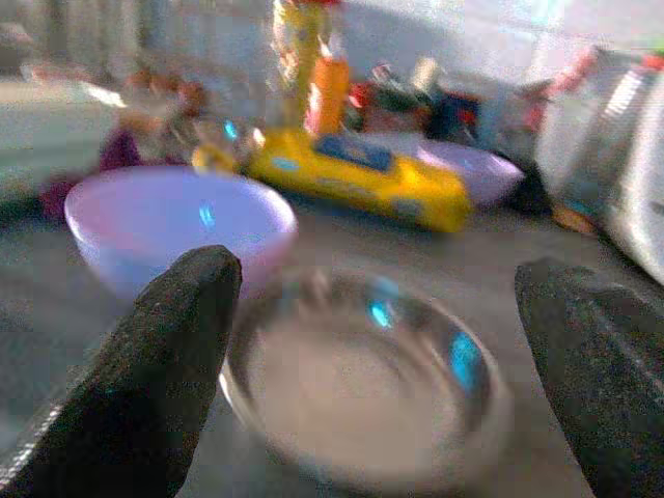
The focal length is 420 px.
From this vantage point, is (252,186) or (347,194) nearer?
(252,186)

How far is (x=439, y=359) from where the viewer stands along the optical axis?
25.0 centimetres

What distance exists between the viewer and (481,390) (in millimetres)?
222

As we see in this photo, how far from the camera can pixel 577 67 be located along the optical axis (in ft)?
2.013

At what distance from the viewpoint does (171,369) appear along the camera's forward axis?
0.064 m

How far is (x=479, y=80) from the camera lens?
0.673 meters

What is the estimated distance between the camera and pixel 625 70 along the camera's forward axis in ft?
1.940

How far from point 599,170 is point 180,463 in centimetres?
70.7

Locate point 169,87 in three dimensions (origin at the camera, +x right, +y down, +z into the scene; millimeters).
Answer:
(-278, -265, 716)

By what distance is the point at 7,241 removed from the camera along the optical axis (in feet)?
1.021

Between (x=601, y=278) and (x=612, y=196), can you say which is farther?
(x=612, y=196)

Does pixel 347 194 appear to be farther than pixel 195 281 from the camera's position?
Yes

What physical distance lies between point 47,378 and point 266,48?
0.658 m

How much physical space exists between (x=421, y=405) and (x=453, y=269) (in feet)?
0.644

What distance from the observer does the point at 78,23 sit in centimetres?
88.7

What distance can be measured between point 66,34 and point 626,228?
3.585 ft

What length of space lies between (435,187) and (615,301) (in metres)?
0.372

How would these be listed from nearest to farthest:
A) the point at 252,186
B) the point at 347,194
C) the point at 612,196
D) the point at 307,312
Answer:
the point at 307,312 → the point at 252,186 → the point at 347,194 → the point at 612,196

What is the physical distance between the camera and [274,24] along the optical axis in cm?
69.4

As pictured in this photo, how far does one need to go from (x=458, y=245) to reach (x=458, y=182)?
0.068 meters

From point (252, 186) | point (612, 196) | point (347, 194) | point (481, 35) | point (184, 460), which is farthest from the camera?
point (481, 35)

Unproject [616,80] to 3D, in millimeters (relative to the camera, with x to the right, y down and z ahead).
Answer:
(403, -230, 594)

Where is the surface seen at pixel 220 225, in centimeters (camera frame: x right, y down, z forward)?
(-8.5, -1.3, 32.0)
